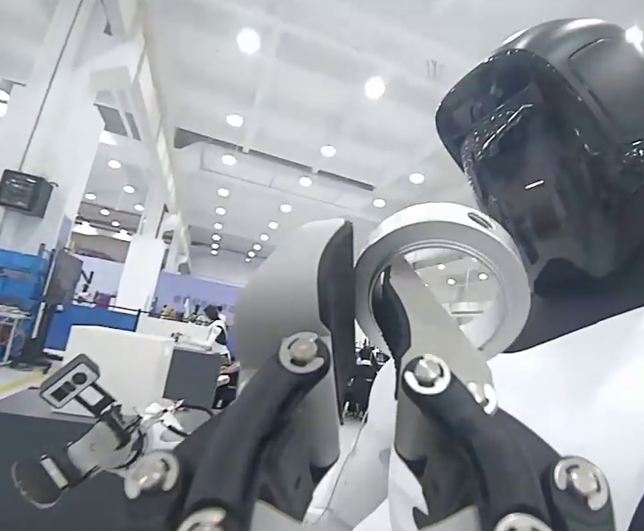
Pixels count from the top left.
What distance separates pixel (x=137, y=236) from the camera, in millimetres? Approximately 7561 millimetres.
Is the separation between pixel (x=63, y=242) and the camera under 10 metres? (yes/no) Yes.
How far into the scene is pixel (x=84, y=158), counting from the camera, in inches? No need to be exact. Approximately 231 inches.
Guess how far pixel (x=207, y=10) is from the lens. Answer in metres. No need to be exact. Approximately 5.04 metres.
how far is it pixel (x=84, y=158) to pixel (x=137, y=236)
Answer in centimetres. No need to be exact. Approximately 192 centimetres.
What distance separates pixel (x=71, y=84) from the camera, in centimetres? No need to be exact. Approximately 549 centimetres.
